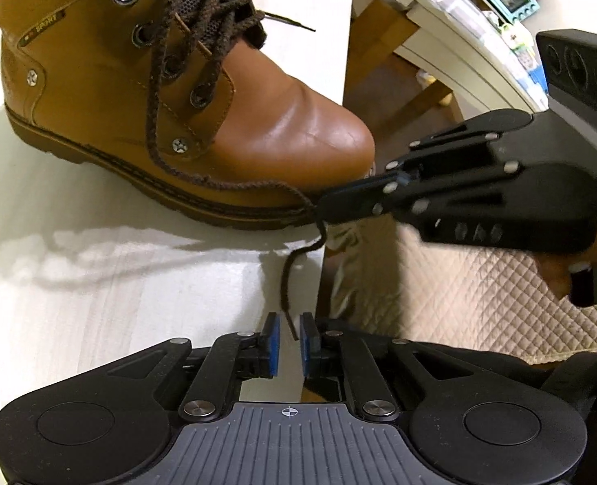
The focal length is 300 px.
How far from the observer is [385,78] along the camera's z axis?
60.95 inches

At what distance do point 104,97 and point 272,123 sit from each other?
3.56 inches

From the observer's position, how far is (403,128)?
57.89 inches

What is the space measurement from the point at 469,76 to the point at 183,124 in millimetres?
753

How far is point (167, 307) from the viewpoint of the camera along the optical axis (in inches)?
6.71

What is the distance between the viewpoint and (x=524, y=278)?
67.6 centimetres

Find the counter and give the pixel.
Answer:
(84, 287)

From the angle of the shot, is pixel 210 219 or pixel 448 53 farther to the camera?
pixel 448 53

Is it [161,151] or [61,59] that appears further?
[161,151]

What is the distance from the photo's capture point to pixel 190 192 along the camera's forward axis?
6.66 inches

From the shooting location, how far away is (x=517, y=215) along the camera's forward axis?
9.4cm

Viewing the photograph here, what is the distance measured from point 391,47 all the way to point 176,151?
0.603 meters

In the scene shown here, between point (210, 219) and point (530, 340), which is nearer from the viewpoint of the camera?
point (210, 219)

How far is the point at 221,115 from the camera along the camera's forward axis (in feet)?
0.452

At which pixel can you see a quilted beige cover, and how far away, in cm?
[472, 287], 70.2 cm

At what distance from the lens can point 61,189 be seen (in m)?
0.152

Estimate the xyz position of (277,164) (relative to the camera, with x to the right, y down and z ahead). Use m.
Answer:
(-0.011, -0.042, 0.163)

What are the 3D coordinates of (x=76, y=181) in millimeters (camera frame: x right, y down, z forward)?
(-145, -41, 158)

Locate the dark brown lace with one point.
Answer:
(285, 287)

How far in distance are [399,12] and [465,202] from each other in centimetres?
56.3
